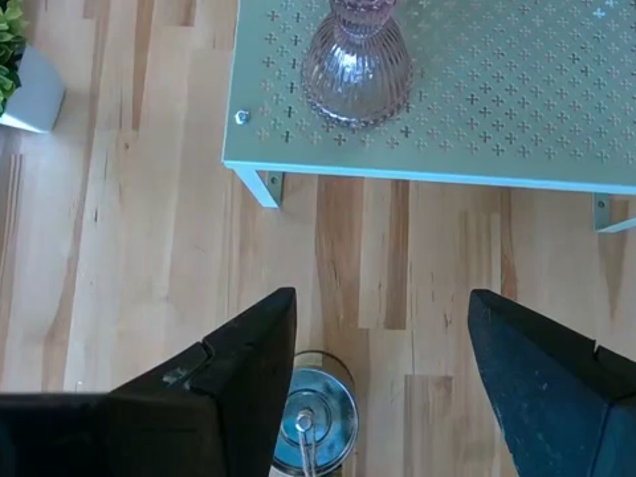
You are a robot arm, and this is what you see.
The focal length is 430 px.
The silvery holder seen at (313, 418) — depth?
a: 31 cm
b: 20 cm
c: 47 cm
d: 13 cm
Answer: a
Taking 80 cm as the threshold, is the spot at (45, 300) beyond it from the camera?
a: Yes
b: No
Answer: b
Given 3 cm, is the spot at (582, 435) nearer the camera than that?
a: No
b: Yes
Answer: a
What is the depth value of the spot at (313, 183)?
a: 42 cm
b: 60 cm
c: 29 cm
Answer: a
